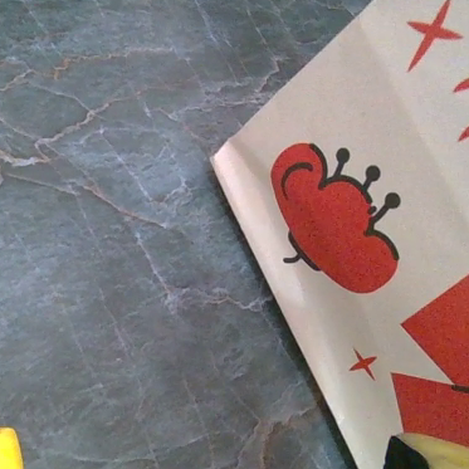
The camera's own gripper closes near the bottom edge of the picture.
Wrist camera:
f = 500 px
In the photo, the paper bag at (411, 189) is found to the right of the gripper.
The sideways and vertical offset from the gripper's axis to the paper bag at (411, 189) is 5 cm to the right and 4 cm up.
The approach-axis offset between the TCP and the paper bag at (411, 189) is 3 cm.
